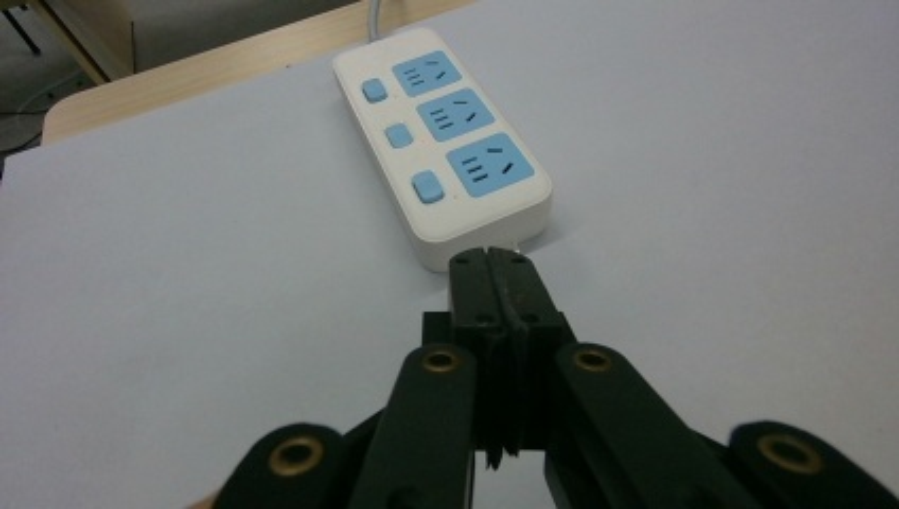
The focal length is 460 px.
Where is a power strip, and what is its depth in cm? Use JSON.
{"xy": [467, 179], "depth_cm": 22.3}
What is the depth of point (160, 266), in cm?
24.7
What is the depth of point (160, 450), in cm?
19.3
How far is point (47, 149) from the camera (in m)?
0.31
